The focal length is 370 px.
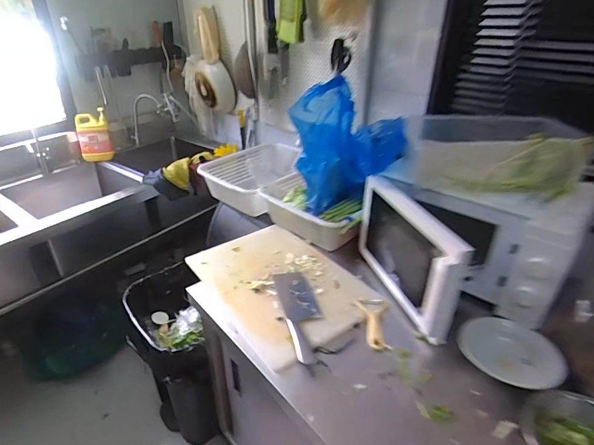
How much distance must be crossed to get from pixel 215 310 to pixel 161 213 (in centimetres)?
100.1

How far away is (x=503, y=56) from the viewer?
3.638ft

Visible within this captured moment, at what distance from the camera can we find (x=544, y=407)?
0.67m

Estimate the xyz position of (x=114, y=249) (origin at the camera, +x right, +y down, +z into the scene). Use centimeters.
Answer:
(-83.7, 12.6, 162.4)

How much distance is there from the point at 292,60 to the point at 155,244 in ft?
4.79

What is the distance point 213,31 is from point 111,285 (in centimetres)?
152.2

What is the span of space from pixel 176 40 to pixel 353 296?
1.93 meters

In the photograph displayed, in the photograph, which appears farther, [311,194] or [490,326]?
[311,194]

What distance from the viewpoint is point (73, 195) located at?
185.2 cm

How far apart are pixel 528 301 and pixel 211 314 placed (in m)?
0.70

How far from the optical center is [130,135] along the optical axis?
204.1 cm

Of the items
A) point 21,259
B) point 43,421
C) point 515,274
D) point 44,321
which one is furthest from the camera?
point 44,321

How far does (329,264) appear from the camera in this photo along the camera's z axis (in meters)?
1.05

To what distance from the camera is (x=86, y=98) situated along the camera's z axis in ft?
5.94

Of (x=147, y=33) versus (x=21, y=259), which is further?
(x=147, y=33)

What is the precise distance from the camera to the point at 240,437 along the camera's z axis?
1.18 metres

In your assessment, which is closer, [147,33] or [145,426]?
[145,426]

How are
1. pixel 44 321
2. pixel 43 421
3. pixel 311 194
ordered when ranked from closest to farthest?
pixel 311 194, pixel 43 421, pixel 44 321

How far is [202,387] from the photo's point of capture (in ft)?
3.90

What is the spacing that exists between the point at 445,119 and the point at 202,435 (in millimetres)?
1344

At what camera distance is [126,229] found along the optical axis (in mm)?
1642

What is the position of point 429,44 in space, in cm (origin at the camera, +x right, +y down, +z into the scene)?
(37.9, -51.9, 113.1)

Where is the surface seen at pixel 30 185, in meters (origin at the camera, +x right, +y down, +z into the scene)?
(-1.306, -0.183, 1.691)
